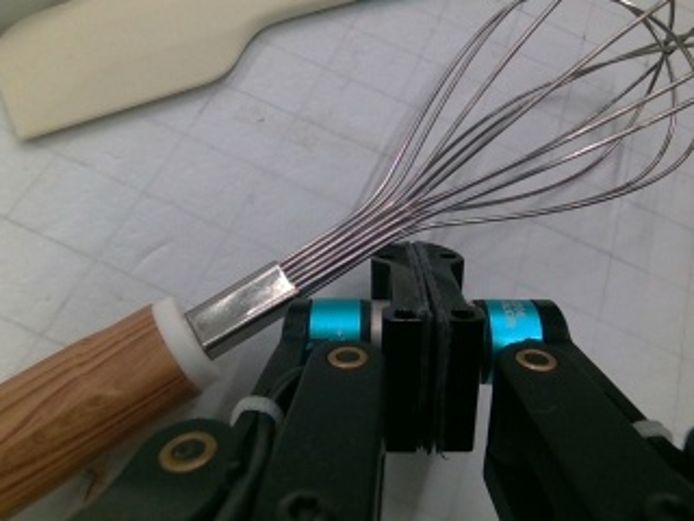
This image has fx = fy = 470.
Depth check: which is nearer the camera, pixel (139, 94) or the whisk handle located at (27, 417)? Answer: the whisk handle located at (27, 417)
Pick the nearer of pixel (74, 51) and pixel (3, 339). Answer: pixel (3, 339)
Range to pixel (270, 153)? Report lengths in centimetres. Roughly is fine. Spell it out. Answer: thirteen centimetres
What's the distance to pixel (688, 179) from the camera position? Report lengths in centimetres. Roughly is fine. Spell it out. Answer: fourteen centimetres
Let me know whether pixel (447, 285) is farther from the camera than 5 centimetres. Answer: yes
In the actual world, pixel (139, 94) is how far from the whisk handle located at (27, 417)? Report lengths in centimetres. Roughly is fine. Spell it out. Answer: eight centimetres
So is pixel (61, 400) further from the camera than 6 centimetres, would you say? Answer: yes
